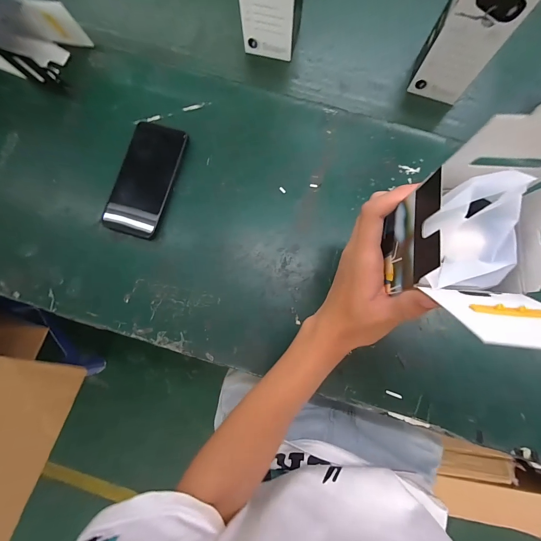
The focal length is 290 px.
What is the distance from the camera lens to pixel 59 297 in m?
0.40

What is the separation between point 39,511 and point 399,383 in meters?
1.15

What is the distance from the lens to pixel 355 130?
0.43m

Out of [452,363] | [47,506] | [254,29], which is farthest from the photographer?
[47,506]

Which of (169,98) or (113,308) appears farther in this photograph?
(169,98)

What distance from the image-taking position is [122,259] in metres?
0.40

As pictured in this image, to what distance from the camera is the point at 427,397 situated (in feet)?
1.23

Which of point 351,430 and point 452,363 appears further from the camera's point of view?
point 351,430

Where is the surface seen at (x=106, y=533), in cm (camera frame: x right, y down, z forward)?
(-14.8, 23.8, 26.1)

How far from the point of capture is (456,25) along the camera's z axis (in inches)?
13.87

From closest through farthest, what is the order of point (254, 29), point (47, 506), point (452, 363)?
1. point (452, 363)
2. point (254, 29)
3. point (47, 506)

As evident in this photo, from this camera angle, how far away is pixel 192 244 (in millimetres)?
409

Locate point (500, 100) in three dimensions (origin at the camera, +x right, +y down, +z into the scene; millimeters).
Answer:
(372, -275, 469)

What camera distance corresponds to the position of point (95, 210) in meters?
0.41

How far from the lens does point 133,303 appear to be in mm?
393

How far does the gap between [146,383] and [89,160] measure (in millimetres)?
871

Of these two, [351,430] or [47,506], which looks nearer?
[351,430]

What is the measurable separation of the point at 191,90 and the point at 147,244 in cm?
24.9

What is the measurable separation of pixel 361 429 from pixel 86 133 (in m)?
0.62

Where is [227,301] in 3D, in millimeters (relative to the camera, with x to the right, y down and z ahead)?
(-59, 43, 397)

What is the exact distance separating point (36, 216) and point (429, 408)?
0.59 metres

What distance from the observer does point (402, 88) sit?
1.483 feet

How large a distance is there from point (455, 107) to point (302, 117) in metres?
0.25
